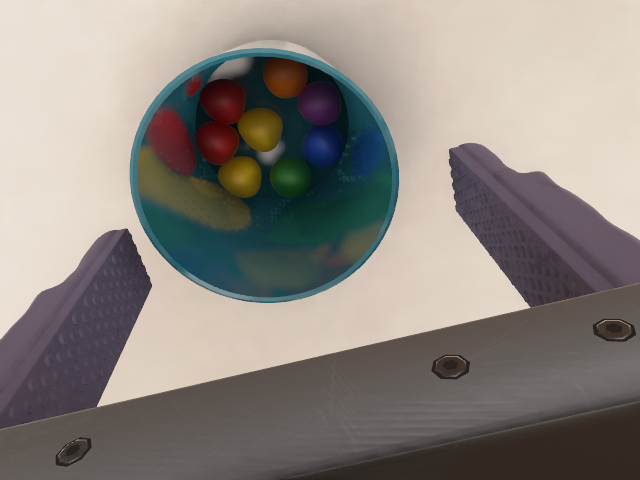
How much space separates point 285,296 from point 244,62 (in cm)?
9.6

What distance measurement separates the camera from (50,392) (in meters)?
0.119

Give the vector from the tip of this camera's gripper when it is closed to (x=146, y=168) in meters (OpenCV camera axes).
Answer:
(-0.042, -0.014, -0.029)

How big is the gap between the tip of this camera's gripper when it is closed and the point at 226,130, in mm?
49

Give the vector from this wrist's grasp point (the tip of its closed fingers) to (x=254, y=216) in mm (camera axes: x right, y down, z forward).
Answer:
(-17, -2, 29)

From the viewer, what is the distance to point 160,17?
0.678ft

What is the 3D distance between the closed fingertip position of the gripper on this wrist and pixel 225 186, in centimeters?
4.3

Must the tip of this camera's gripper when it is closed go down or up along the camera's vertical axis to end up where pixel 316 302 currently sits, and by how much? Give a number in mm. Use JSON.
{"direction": "down", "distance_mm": 38}

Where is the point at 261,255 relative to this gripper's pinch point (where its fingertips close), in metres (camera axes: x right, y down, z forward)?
(-0.012, 0.012, 0.004)

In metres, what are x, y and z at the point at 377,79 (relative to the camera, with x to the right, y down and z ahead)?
(0.024, -0.066, 0.221)

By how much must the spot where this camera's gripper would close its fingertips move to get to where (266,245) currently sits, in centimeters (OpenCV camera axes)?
(-1.1, 0.9, 1.1)

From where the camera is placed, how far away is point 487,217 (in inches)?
5.89

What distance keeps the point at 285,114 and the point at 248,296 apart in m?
0.085

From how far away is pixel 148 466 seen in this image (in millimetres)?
65

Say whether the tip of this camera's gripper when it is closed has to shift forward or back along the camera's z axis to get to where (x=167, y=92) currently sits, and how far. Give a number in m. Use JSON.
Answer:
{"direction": "back", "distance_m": 0.046}

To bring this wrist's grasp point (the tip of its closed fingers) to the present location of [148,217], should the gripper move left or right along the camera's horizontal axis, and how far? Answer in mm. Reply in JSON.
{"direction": "left", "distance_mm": 41}

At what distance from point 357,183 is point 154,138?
0.238ft

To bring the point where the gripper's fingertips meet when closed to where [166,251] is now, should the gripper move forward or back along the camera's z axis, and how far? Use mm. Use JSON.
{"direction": "back", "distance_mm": 26}

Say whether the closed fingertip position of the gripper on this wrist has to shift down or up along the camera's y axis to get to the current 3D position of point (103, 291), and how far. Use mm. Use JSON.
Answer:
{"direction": "down", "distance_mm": 22}

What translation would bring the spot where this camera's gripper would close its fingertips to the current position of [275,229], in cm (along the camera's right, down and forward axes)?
(-0.8, 0.3, 2.2)
